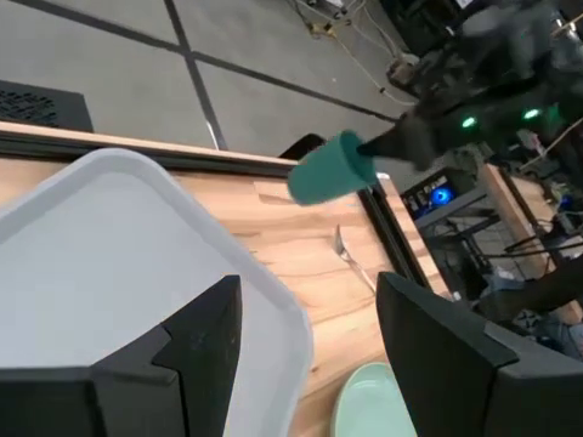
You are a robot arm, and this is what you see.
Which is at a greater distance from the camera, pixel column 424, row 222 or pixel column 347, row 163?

Pixel column 424, row 222

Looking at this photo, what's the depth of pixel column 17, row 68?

About 1.43 meters

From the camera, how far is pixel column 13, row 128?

About 0.39 meters

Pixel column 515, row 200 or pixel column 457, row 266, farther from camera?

Pixel column 457, row 266

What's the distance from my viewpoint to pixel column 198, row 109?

About 2.06 meters

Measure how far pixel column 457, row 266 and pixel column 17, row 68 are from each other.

About 2.86 meters

